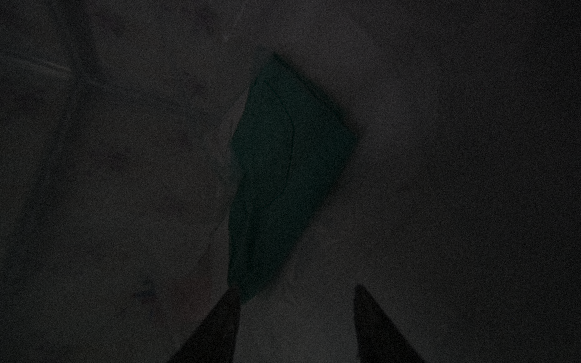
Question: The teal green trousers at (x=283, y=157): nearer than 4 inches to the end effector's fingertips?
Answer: no

